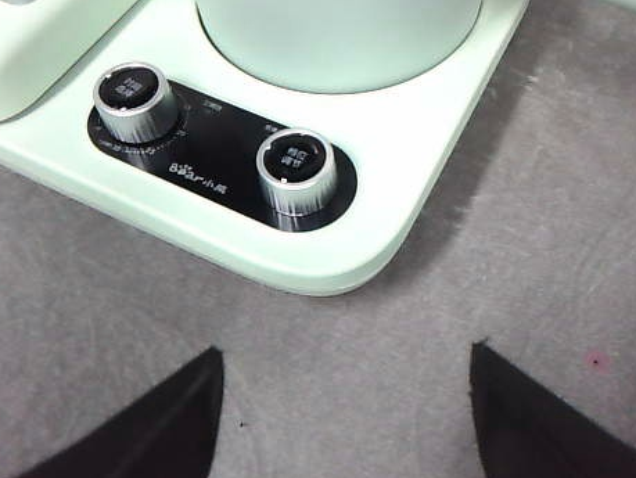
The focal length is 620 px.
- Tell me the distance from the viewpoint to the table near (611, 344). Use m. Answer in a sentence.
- The table near (611, 344) sits about 0.290 m away.
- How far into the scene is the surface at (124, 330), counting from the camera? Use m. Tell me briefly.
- Looks like 0.309 m.
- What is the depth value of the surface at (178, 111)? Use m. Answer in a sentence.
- I'd say 0.295 m.
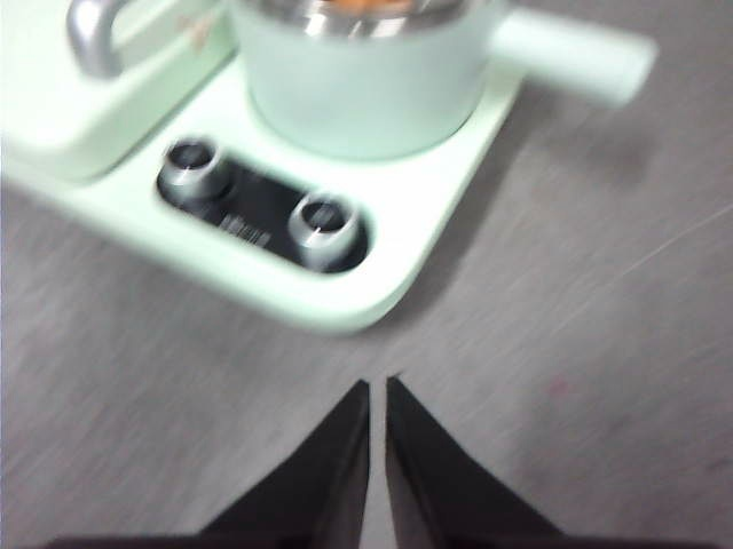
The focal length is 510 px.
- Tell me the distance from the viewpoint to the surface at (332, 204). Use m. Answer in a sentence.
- The surface at (332, 204) sits about 0.272 m away.
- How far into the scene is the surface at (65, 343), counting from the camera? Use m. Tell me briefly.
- Looks like 0.311 m.
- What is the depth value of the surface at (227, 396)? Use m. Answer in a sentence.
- I'd say 0.295 m.
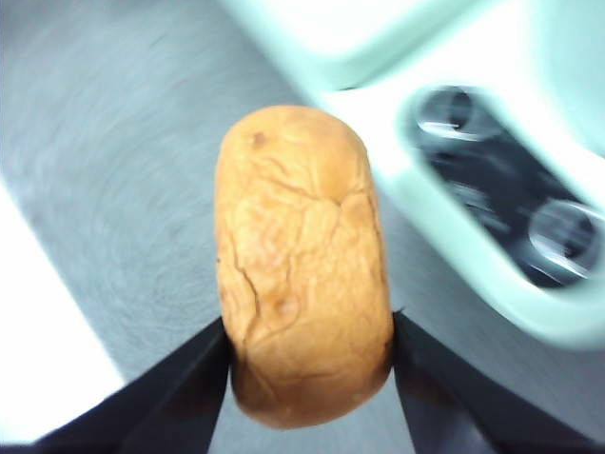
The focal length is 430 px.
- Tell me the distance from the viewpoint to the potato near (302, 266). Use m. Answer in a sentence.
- The potato near (302, 266) sits about 0.099 m away.
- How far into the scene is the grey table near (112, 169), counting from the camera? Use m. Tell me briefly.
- Looks like 0.318 m.
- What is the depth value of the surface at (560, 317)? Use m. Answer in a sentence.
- I'd say 0.209 m.
